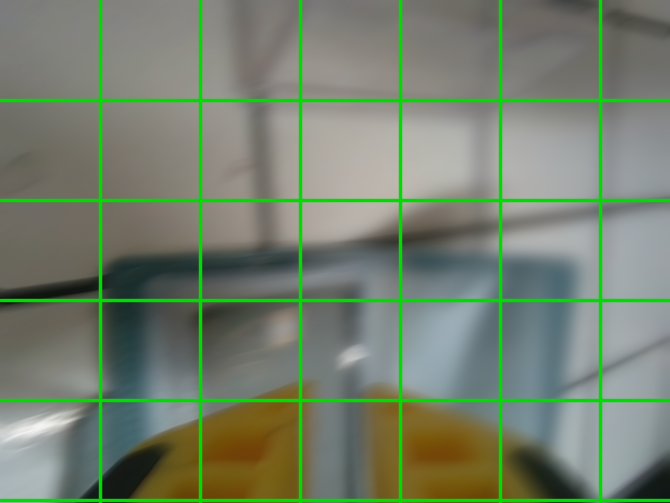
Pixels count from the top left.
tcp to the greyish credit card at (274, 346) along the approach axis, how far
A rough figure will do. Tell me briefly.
The greyish credit card at (274, 346) is 4 centimetres ahead.
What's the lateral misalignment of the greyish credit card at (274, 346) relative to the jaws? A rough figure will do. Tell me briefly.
2 centimetres left or so.
